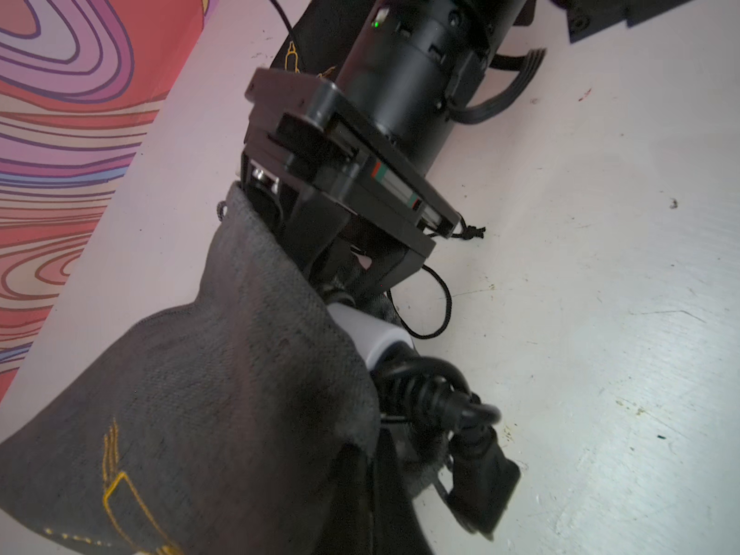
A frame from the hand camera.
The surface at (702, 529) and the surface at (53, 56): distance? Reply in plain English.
The direct distance between the surface at (702, 529) and the surface at (53, 56) works out to 74.4 cm.
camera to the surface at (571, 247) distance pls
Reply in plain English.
The surface at (571, 247) appears at a camera distance of 22.0 cm.
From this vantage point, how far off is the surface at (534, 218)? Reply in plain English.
Looking through the camera, the surface at (534, 218) is about 23.4 cm away.
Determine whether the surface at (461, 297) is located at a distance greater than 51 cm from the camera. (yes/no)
no
